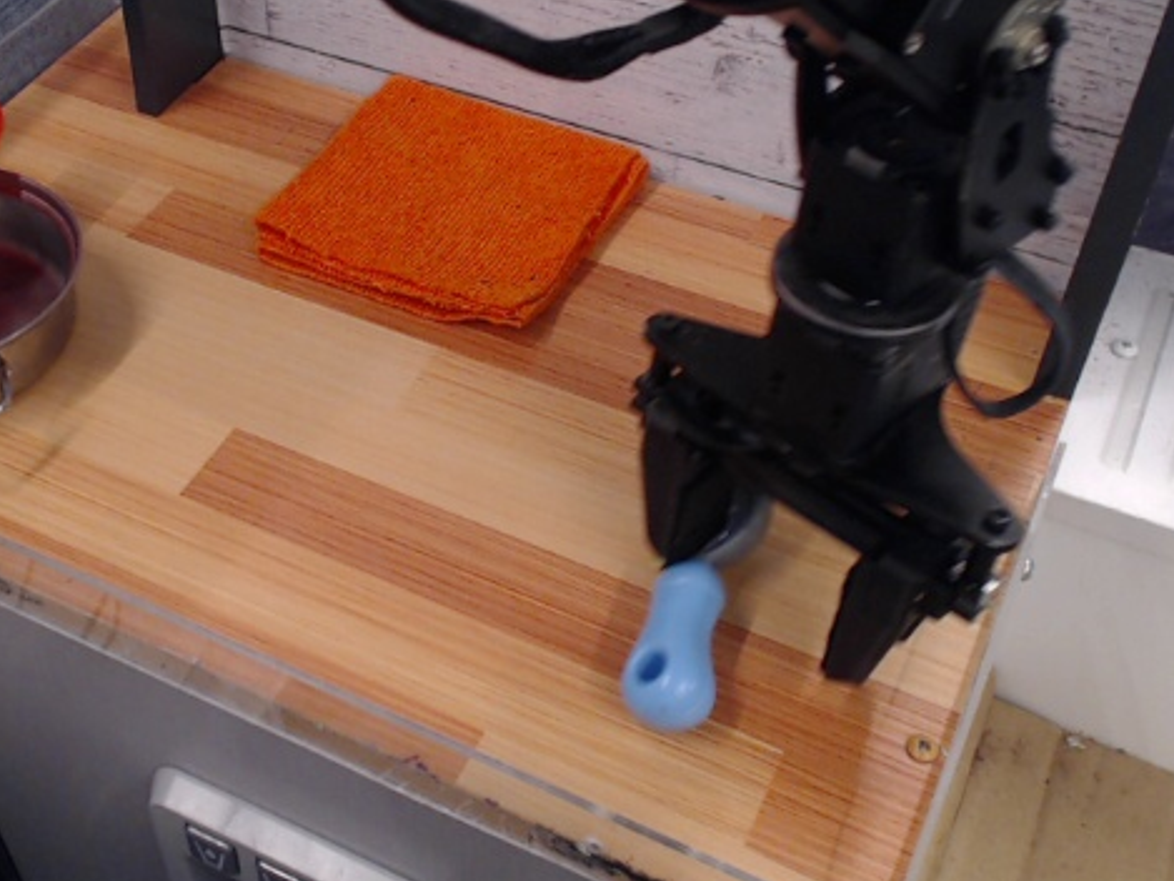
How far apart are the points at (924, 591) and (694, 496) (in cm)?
6.9
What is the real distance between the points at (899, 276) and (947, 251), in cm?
1.1
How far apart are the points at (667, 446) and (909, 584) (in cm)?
7.0
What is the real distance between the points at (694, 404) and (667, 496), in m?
0.028
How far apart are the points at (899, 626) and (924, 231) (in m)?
0.102
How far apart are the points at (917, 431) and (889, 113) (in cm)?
8.3
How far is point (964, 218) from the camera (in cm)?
29.6
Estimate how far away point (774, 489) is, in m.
0.379
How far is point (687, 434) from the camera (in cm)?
38.2
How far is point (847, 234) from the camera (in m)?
0.315
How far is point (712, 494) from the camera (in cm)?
40.7
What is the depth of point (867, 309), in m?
0.320
